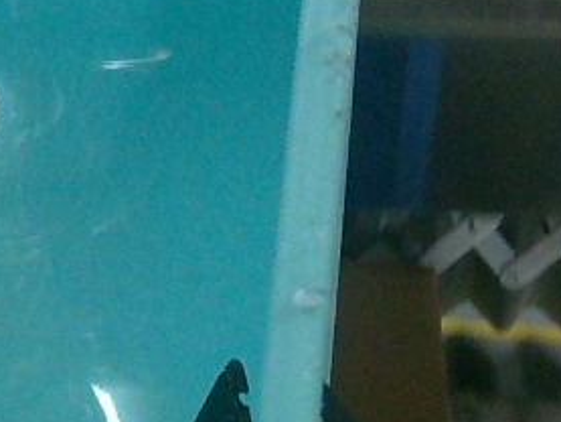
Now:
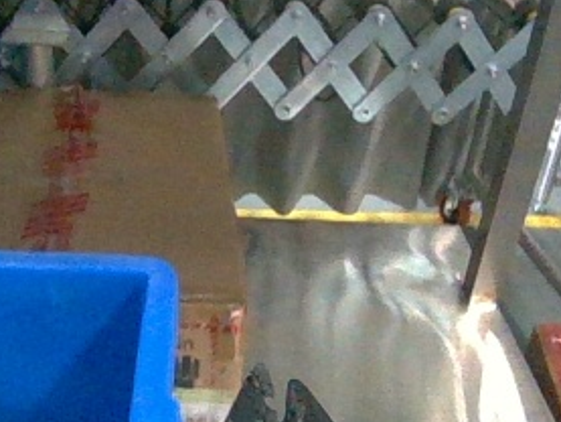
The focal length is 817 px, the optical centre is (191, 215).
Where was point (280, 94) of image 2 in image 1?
[505, 258]
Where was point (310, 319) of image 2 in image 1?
out of view
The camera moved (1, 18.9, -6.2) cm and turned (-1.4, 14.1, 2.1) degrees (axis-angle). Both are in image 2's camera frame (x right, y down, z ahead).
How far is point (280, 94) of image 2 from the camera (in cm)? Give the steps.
In image 1: (505, 258)
Lens distortion: small
Corrected for the turn = (505, 258) rotated by (1.4, -14.1, -2.1) degrees = (291, 229)
Parallax in y = 229 - 94 = 135 px
Pixels from centre = 229 - 215 = 14 px
Depth = (focal length * move down - pixels from centre * move ahead) / parallax = (817 * 18.9 - 14 * (-6.2)) / 135 = (15441.3 - (-86.8)) / 135 = 15528.1 / 135 = 115.0 cm
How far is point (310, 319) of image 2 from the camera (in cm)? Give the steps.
In image 1: out of view, so can't triangulate
Estimated depth ~ 100.6 cm
